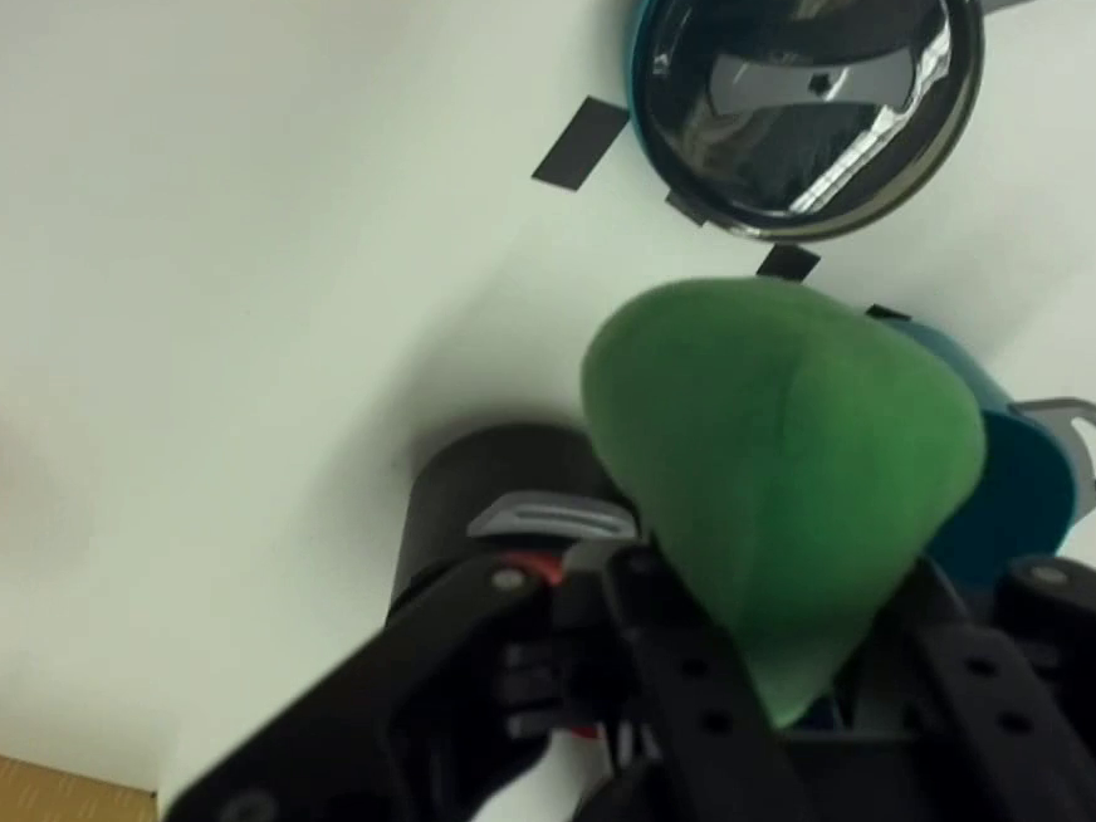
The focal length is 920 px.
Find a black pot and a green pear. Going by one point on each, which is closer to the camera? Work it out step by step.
Black pot: pixel (476, 489), depth ≈ 35.0 cm
Green pear: pixel (784, 430), depth ≈ 12.0 cm
Comparison: 12.0 < 35.0
Closer: green pear
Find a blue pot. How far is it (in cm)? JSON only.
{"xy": [1022, 482], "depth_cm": 36.7}
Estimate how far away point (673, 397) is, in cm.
13.2
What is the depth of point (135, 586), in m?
0.450
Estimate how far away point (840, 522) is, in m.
0.119
